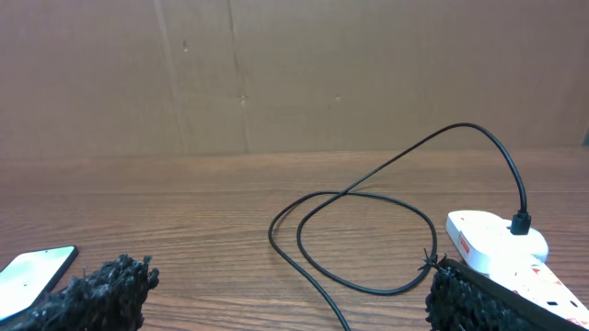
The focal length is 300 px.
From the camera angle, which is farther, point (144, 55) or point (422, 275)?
point (144, 55)

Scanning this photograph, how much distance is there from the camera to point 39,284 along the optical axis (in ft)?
1.091

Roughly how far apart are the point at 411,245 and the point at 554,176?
318mm

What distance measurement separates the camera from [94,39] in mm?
574

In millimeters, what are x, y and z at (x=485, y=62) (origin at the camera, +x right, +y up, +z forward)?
(350, 185, 535)

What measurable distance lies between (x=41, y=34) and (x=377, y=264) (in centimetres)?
73.3

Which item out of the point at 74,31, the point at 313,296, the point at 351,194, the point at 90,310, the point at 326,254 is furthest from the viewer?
the point at 74,31

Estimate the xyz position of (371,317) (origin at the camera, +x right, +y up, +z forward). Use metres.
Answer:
(0.075, -0.145, 0.280)

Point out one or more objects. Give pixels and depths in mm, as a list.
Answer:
- socket [502, 243]: 293 mm

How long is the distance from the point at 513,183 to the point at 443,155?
134 millimetres

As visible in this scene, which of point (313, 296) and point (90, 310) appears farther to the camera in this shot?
point (313, 296)

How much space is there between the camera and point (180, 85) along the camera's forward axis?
60.2 centimetres

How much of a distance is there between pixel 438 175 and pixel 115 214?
0.538 meters

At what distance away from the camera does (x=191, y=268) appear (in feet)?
1.164

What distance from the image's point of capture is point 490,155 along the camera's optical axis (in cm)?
56.9

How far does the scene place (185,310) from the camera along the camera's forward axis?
0.993 ft

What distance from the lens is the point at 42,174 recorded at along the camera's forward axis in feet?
2.070

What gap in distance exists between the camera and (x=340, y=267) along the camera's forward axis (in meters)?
0.339
